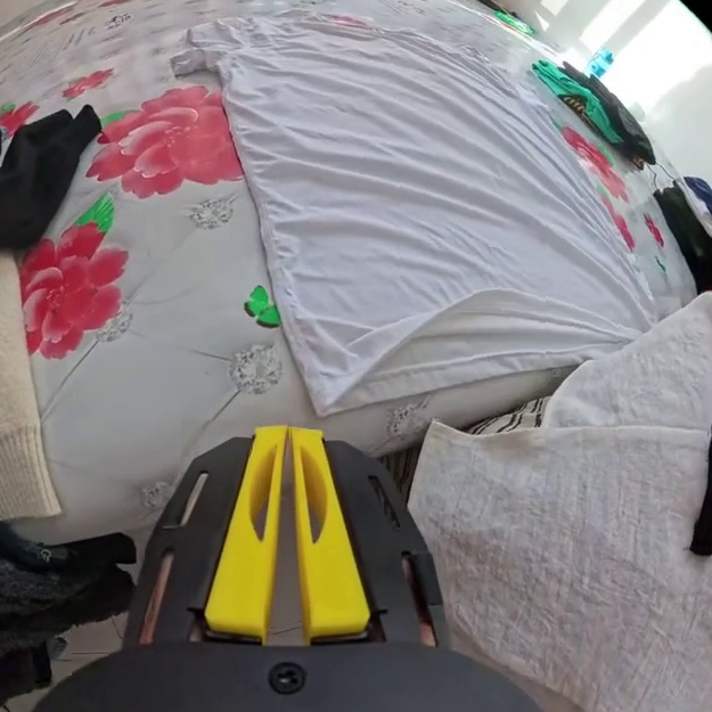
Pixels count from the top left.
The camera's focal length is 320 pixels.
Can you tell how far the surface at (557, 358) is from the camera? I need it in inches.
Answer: 9.6 inches.
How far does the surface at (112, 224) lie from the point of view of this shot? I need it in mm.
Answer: 180 millimetres.
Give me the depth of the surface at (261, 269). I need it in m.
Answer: 0.194 metres.
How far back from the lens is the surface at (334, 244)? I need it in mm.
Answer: 212 millimetres.
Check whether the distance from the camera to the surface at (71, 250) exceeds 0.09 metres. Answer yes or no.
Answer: Yes.
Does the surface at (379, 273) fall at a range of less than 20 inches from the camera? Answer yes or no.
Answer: Yes.
